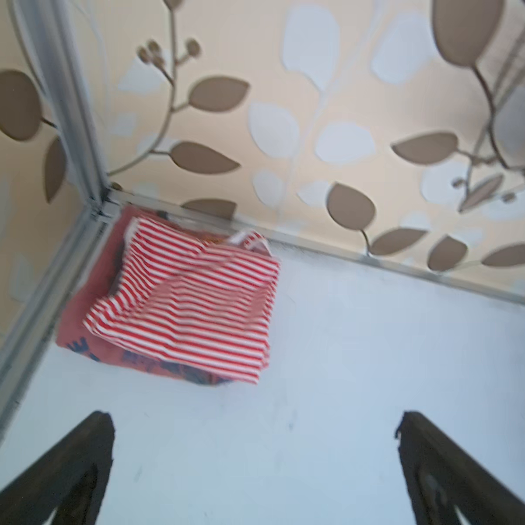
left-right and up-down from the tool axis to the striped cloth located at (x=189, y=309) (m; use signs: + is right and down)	(-0.08, 0.12)
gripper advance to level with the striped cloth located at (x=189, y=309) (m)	0.24
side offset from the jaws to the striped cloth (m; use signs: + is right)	-0.08
